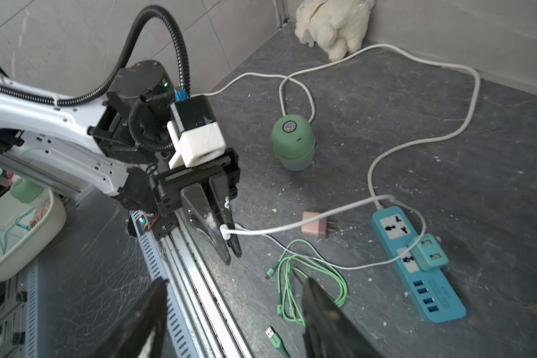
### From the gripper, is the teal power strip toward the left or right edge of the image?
right

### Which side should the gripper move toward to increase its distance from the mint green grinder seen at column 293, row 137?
left

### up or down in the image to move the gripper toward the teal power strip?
down

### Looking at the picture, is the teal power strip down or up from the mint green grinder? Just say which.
down

